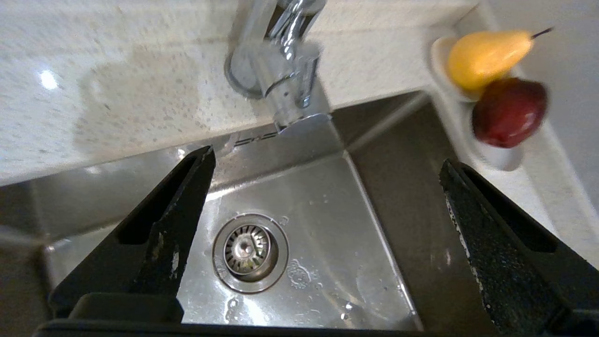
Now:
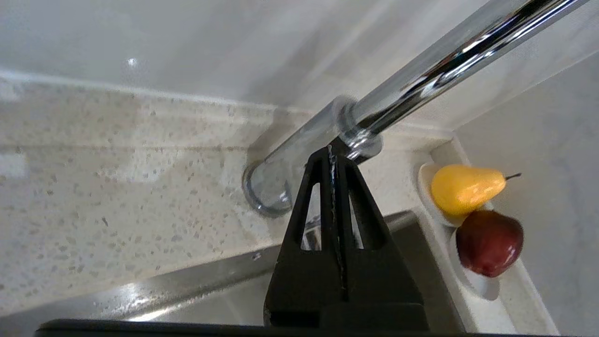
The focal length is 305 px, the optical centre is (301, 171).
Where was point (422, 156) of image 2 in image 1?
[441, 31]
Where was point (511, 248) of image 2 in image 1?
[530, 113]
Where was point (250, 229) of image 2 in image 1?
[234, 109]
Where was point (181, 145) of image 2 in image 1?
[162, 40]
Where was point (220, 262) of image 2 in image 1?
[210, 137]
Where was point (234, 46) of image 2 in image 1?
out of view
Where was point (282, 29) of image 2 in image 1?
out of view
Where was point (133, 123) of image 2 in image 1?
[110, 22]
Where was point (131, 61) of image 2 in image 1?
out of view
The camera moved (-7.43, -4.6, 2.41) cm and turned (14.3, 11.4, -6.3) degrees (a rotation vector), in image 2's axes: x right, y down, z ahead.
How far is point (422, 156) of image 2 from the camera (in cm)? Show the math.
In image 1: (441, 31)
Lens distortion: small
With the camera's turn undone = (441, 31) rotated by (-14.3, -11.4, 6.3) degrees = (374, 132)
Shift in x = 374 − 422 = -48 px
Pixels from centre = 374 − 301 = 73 px
Depth = (focal length × move right − pixels from centre × move ahead) ÷ shift = (305 × (-7.43) − 73 × 2.41) ÷ (-48) = (-2266.15 − 175.93) ÷ (-48) = -2442.08 ÷ (-48) = 50.9 cm
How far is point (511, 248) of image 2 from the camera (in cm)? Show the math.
In image 1: (530, 113)
Lens distortion: small
With the camera's turn undone = (530, 113) rotated by (-14.3, -11.4, 6.3) degrees = (446, 211)
Shift in x = 446 − 511 = -65 px
Pixels from centre = 446 − 301 = 145 px
Depth = (focal length × move right − pixels from centre × move ahead) ÷ shift = (305 × (-7.43) − 145 × 2.41) ÷ (-65) = (-2266.15 − 349.45) ÷ (-65) = -2615.6 ÷ (-65) = 40.2 cm
